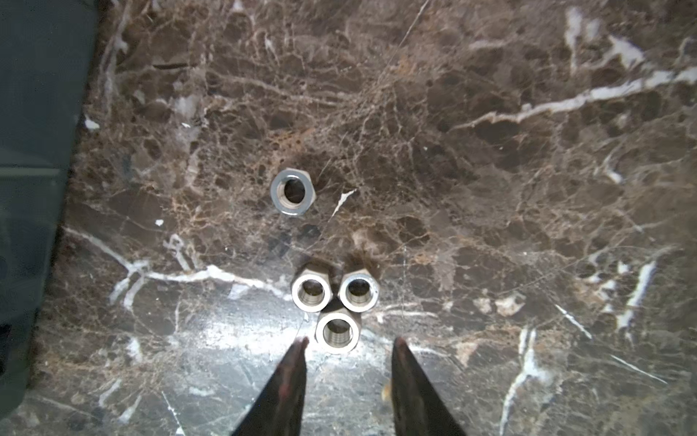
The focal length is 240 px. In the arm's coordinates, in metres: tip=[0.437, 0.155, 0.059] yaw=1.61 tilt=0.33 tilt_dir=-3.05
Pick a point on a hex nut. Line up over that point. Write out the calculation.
Hex nut: at (310, 288)
Going straight down, the gripper lands at: (350, 308)
Offset right in the image ≈ -0.022 m
Offset up in the image ≈ 0.006 m
Image right, in the arm's axes = (cos(yaw), sin(yaw)) = (cos(1.61), sin(1.61)) = (-0.039, 0.999)
Image up, in the arm's axes = (-sin(yaw), cos(yaw)) = (-0.999, -0.039)
Move = offset right × image right + offset up × image up = -0.022 × (-0.039, 0.999) + 0.006 × (-0.999, -0.039) = (-0.005, -0.022) m
Goal = tip + move = (0.437, 0.155) + (-0.005, -0.022) = (0.432, 0.133) m
Length of the move = √((-0.005)² + (-0.022)²) = 0.023 m
Lined up already (within 0.02 m)? 0.023 ≥ 0.02, so no
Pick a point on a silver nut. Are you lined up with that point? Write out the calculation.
Silver nut: at (291, 184)
Going straight down, the gripper lands at: (350, 308)
Offset right in the image ≈ -0.032 m
Offset up in the image ≈ 0.061 m
Image right, in the arm's axes = (cos(yaw), sin(yaw)) = (cos(1.61), sin(1.61)) = (-0.039, 0.999)
Image up, in the arm's axes = (-sin(yaw), cos(yaw)) = (-0.999, -0.039)
Move = offset right × image right + offset up × image up = -0.032 × (-0.039, 0.999) + 0.061 × (-0.999, -0.039) = (-0.060, -0.034) m
Goal = tip + move = (0.437, 0.155) + (-0.060, -0.034) = (0.377, 0.121) m
Length of the move = √((-0.060)² + (-0.034)²) = 0.069 m
Lined up (within 0.02 m)? 0.069 ≥ 0.02, so no
